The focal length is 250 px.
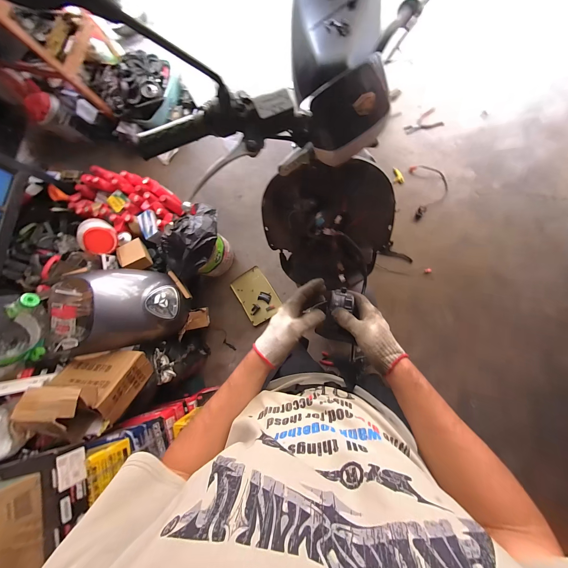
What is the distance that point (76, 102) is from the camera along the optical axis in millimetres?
1671

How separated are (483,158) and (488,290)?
0.758 metres

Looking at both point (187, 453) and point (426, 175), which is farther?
point (426, 175)

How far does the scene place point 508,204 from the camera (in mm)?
1379

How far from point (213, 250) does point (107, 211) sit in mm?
848

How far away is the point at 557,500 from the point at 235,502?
2.012 m

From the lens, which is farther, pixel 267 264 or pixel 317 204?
pixel 267 264

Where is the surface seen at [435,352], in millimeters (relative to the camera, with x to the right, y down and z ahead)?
(790, 358, 1326)

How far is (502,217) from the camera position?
1388 mm

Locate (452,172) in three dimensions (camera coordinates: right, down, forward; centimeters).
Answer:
(98.0, -64.7, 148.2)

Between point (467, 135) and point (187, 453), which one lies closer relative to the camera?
point (187, 453)

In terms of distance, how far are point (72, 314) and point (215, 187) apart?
1011 mm

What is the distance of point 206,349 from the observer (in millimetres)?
1567

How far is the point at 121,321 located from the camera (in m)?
1.240

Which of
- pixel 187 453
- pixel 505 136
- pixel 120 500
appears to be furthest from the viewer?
pixel 505 136

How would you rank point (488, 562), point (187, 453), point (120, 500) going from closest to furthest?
point (488, 562)
point (120, 500)
point (187, 453)

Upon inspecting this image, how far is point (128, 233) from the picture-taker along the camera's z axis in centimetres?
155.7

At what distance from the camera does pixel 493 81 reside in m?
1.680

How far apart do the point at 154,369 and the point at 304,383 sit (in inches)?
41.47

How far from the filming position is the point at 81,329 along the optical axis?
123.5 centimetres

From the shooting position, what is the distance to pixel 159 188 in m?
1.569

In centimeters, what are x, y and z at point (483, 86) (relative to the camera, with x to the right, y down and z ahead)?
(128.0, -126.3, 163.0)

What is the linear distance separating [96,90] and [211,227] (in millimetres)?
1537
